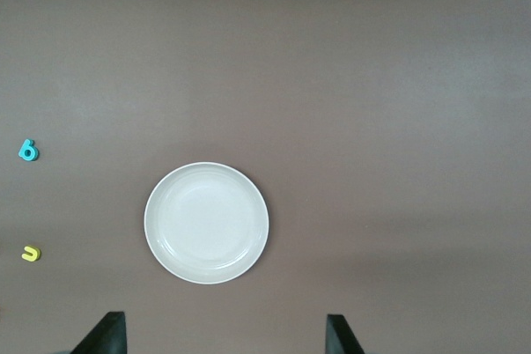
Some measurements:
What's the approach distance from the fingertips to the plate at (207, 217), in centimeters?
39.6cm
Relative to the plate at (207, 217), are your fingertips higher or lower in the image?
lower
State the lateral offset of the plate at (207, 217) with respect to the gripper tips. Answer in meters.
left: 0.057m
